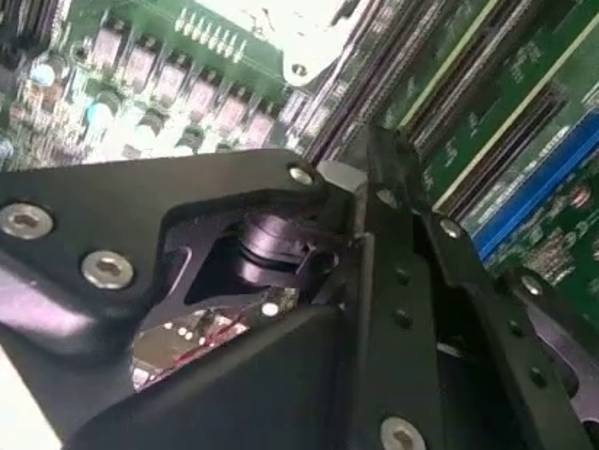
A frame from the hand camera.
[INFO] distance between the spot at pixel [93, 377] and the spot at pixel [198, 98] (cm): 12.7
[INFO] nearer to lens (the spot at pixel [93, 377] / the spot at pixel [54, 91]): spot at pixel [93, 377]
[INFO] true distance the spot at pixel [54, 91] to the spot at pixel [522, 140] (cm): 15.1
[INFO] the spot at pixel [452, 447] depth estimate (cm): 7.5
[INFO] camera distance difference the spot at pixel [522, 140] vs the spot at pixel [336, 245] (cm): 6.2
